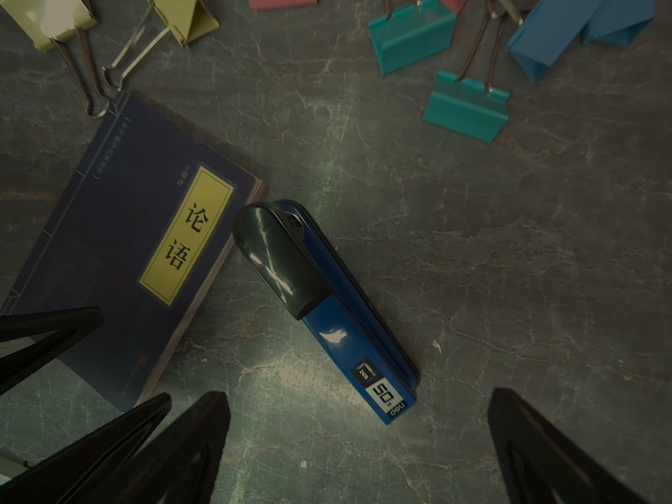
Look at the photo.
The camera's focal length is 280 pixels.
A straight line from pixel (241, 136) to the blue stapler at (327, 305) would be 14.3 cm long.
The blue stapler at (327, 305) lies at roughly 15.8 cm from the camera.
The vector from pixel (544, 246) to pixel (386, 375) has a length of 13.8 cm.
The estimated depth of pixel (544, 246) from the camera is 18.7 cm.
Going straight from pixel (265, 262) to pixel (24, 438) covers 26.4 cm.
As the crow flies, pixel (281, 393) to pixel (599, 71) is 31.1 cm.
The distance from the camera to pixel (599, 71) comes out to 18.3 cm.
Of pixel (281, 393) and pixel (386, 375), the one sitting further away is pixel (281, 393).
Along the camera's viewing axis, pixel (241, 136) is 22.0 cm out.
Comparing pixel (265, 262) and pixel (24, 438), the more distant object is pixel (24, 438).
